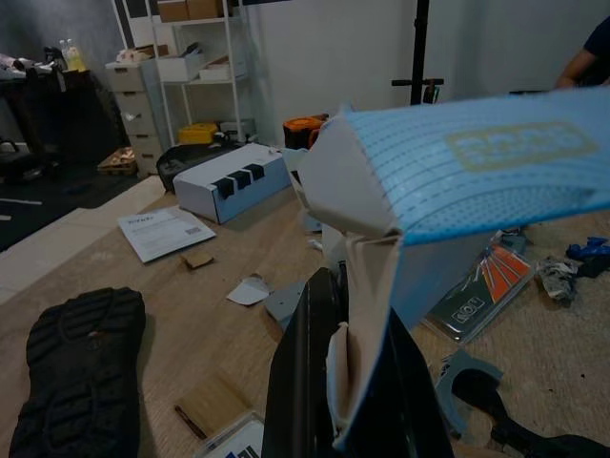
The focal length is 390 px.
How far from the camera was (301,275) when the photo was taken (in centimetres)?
43.0

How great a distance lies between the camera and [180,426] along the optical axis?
287 millimetres

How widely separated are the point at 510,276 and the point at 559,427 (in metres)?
0.151

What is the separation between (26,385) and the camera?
0.324 metres

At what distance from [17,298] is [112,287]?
0.351ft

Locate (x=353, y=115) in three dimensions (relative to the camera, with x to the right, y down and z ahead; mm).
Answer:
(8, -20, 69)

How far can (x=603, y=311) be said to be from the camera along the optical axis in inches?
13.80

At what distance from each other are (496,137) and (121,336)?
0.355 meters

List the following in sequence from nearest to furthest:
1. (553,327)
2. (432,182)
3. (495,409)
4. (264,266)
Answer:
(432,182), (495,409), (553,327), (264,266)

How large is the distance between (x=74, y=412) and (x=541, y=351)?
14.25 inches

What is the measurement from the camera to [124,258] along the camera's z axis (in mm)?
490

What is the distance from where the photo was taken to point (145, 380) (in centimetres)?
32.4

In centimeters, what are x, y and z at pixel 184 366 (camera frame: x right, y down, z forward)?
(-10.6, 12.2, 33.2)

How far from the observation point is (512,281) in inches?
14.72

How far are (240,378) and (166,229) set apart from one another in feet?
0.959

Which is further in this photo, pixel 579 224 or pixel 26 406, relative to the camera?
pixel 579 224

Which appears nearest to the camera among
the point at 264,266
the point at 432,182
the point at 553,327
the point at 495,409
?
the point at 432,182

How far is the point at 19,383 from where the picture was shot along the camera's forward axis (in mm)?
329

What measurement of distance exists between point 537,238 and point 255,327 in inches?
13.82

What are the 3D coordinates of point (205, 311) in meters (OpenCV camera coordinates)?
(-0.103, 0.086, 0.390)

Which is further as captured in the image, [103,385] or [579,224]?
[579,224]

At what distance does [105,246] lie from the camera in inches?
20.34

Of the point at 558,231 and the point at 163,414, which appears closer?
the point at 163,414
